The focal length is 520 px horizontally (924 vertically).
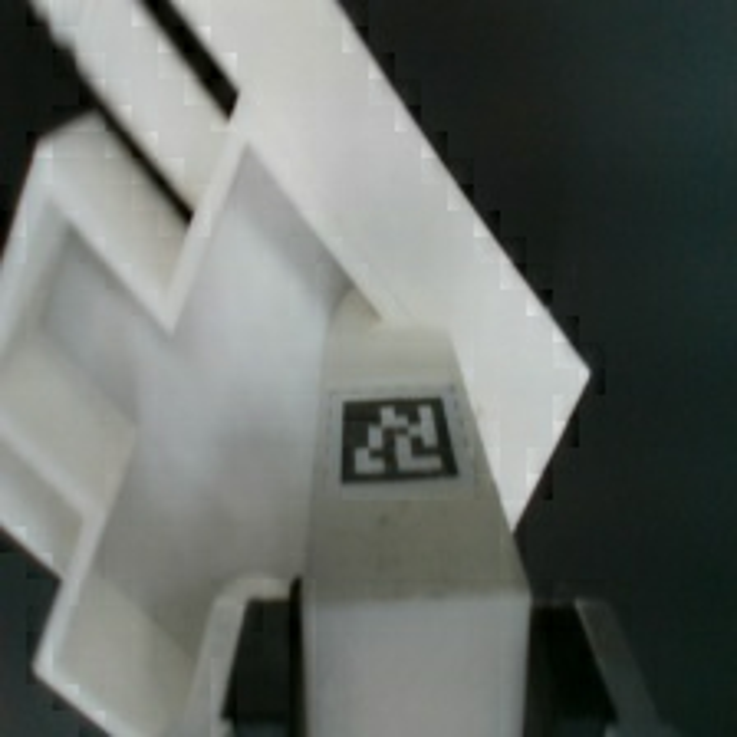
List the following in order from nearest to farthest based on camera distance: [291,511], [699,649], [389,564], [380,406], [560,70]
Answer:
[389,564] < [380,406] < [560,70] < [291,511] < [699,649]

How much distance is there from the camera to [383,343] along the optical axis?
0.12 m

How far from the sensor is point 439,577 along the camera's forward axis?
0.07 metres

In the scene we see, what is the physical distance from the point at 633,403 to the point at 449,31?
94mm

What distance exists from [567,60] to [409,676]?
4.71 inches

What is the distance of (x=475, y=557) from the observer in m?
0.07

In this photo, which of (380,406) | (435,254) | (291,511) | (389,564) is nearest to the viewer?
(389,564)

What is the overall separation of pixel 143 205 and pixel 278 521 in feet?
0.23

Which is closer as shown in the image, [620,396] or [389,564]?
[389,564]

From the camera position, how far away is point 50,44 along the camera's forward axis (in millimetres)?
136

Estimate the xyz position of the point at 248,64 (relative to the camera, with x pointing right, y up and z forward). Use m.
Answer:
(-0.028, 0.037, 0.115)

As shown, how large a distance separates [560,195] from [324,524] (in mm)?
113

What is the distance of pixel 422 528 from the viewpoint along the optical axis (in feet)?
0.24

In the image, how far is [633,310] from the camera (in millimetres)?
169

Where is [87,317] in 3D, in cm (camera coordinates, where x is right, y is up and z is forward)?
(-8.4, 0.7, 15.3)

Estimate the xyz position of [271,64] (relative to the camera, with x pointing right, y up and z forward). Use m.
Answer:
(-0.023, 0.037, 0.116)

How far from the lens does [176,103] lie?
0.13m

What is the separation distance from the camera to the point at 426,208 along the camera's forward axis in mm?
125

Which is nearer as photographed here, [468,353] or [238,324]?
[468,353]

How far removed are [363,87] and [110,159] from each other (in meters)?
0.07

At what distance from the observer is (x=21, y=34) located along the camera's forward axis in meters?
0.13

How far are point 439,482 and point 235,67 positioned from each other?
0.235 feet

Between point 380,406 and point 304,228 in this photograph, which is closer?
point 380,406
